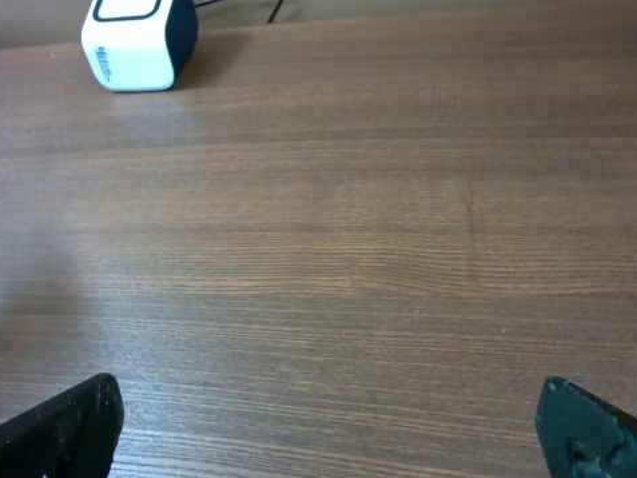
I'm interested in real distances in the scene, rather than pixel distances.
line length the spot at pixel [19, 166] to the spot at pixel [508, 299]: 42 centimeters.
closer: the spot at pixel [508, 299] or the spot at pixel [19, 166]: The spot at pixel [508, 299].
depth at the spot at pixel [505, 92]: 37 centimeters.
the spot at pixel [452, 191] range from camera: 30 centimeters.
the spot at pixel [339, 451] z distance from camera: 20 centimeters.
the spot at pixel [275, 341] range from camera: 25 centimeters.
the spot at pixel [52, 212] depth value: 35 centimeters.
